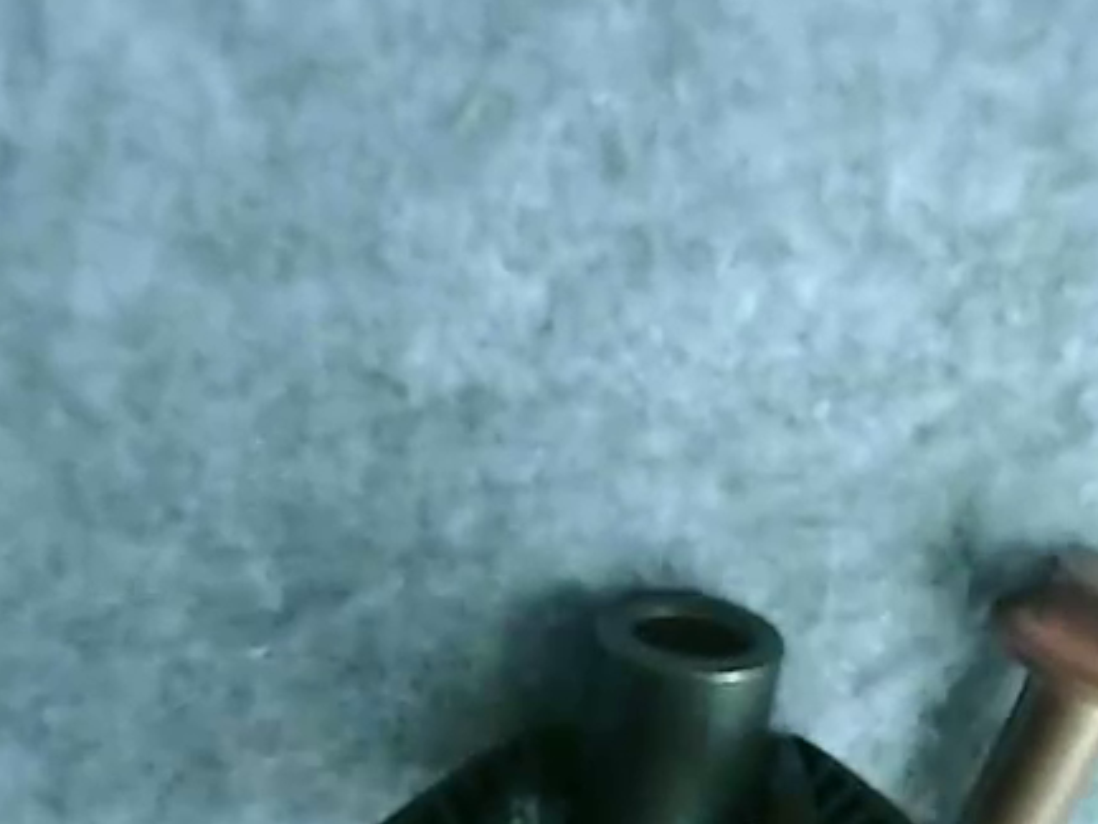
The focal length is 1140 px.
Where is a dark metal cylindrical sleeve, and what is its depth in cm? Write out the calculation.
Position in the image: (685, 675)
Edge pixels: (573, 771), (753, 800)
Size in pixels = √((753 - 573)² + (800 - 771)²) = 182 px
True size ≈ 1.7 cm
Depth = focal length × true size / size in pixels = 1140 × 1.7 / 182 = 10.6 cm
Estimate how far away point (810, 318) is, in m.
0.10
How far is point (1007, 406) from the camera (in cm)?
11.0
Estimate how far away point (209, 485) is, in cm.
10.4
